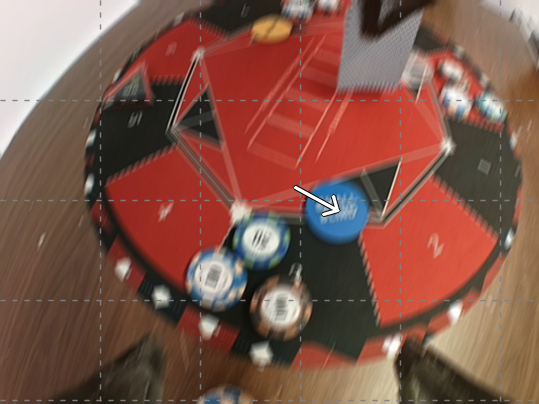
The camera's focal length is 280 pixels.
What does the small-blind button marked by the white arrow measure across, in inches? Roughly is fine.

2

